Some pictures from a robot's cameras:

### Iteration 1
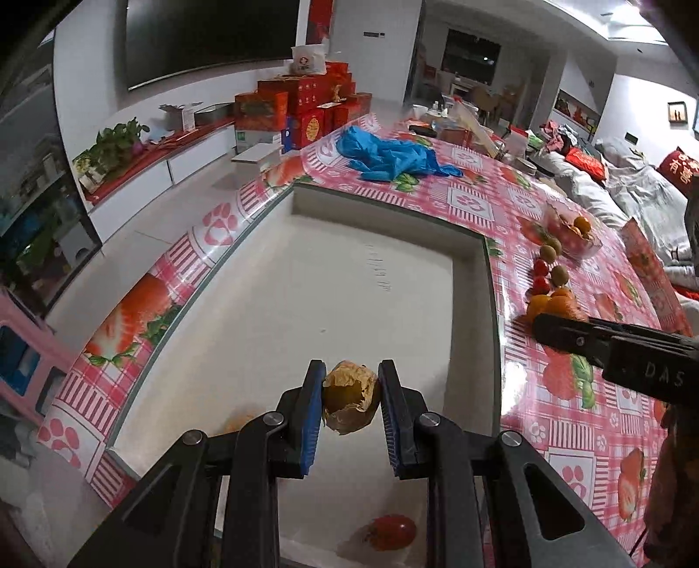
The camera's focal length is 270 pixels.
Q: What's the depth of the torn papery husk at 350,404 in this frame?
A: Approx. 3.9 in
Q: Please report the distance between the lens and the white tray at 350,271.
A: Approx. 9.3 in
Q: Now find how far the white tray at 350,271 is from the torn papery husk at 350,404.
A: Approx. 6.0 in

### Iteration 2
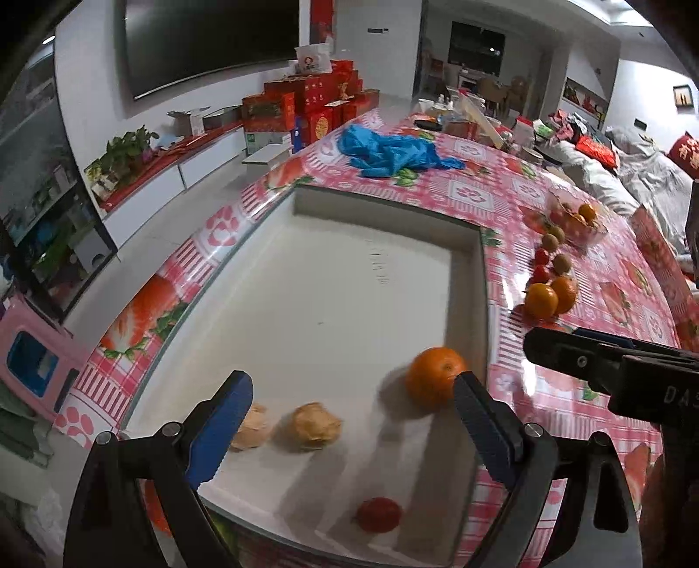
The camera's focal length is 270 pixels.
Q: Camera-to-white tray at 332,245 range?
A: Approx. 10.4 in
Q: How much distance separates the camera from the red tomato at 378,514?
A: Approx. 4.4 in
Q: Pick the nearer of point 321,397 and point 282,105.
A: Point 321,397
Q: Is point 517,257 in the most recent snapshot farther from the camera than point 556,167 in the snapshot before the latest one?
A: No

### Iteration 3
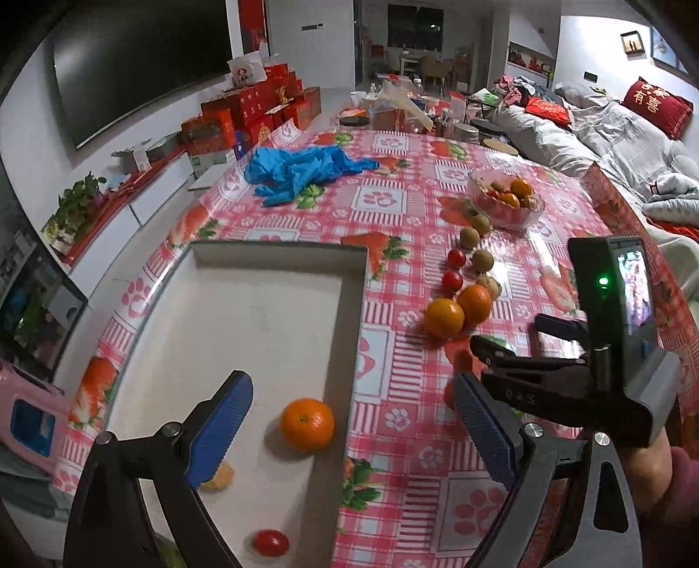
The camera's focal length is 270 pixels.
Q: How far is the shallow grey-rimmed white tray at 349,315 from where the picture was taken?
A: Approx. 9.7 in
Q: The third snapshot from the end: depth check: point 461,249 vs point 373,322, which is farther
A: Point 461,249

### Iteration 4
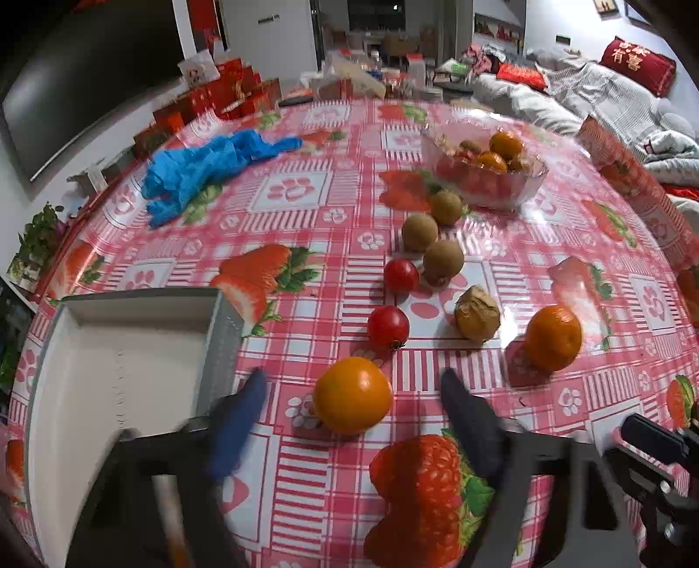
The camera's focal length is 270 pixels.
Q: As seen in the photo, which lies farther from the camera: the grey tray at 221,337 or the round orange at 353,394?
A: The grey tray
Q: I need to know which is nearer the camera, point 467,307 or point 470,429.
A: Point 470,429
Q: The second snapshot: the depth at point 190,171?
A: Approx. 49.8 in

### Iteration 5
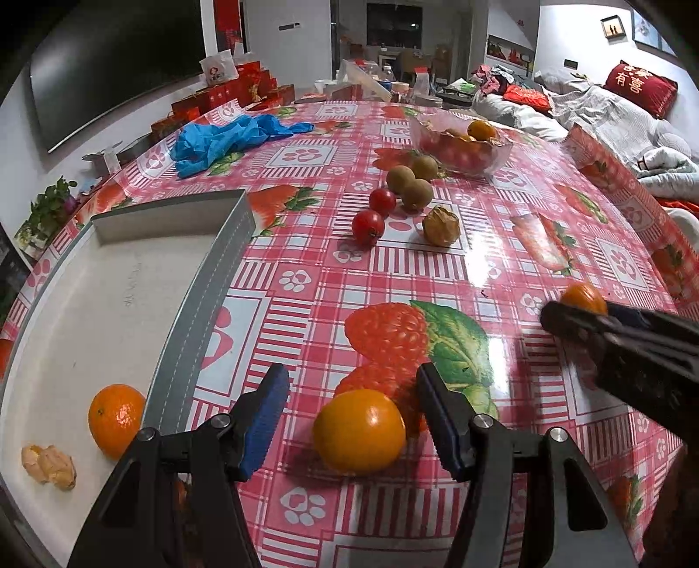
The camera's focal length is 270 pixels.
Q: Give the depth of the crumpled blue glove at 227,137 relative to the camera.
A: Approx. 11.2 in

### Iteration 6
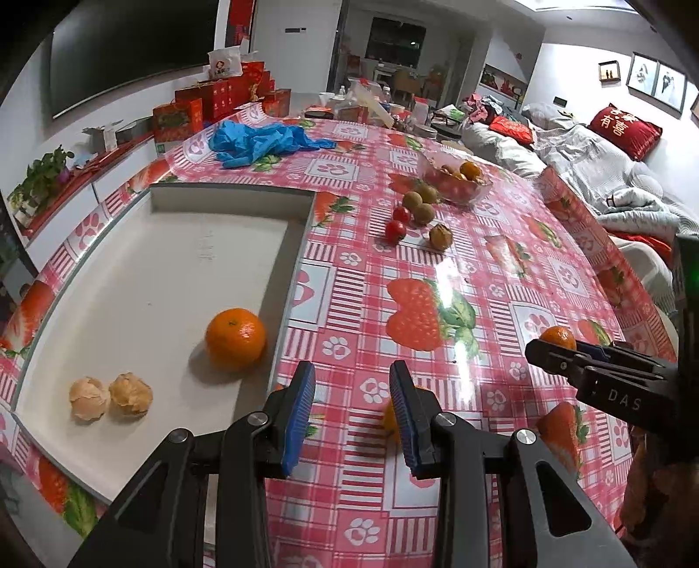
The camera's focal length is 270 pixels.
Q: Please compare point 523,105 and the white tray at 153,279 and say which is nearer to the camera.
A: The white tray at 153,279
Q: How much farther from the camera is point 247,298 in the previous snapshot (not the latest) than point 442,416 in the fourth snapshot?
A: 1.3 in
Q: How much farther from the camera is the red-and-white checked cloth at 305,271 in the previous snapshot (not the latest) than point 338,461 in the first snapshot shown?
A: 1.2 in
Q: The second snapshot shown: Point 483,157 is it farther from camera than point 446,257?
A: Yes
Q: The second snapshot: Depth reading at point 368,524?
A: Approx. 4.3 in
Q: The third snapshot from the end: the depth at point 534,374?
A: Approx. 5.1 in
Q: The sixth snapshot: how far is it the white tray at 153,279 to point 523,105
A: Approx. 136.5 in
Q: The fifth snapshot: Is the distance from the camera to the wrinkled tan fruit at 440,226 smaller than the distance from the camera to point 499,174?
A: Yes
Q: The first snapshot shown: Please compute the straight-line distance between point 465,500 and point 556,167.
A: Approx. 99.1 in
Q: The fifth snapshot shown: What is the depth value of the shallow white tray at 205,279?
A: Approx. 5.1 in
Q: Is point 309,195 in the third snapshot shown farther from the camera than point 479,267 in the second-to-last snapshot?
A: Yes
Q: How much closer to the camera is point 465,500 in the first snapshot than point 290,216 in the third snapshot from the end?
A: 6.8 in
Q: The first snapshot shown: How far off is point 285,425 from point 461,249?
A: Approx. 9.8 in
